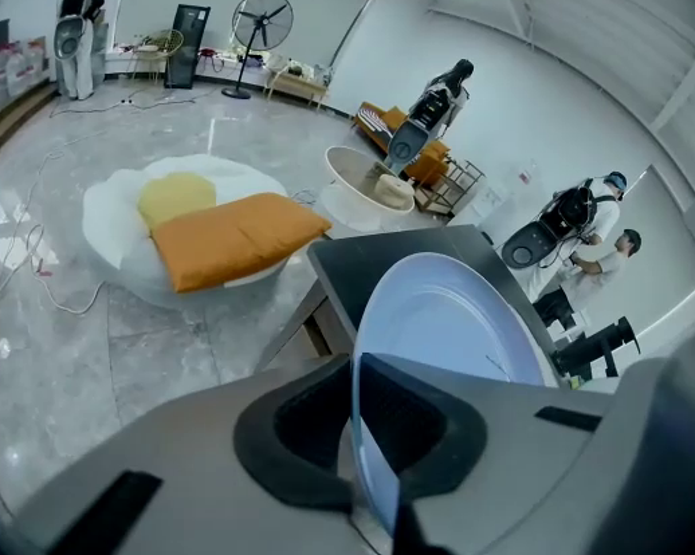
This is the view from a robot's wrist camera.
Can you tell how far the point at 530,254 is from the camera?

about 50.2 inches

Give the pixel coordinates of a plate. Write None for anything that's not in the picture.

452,329

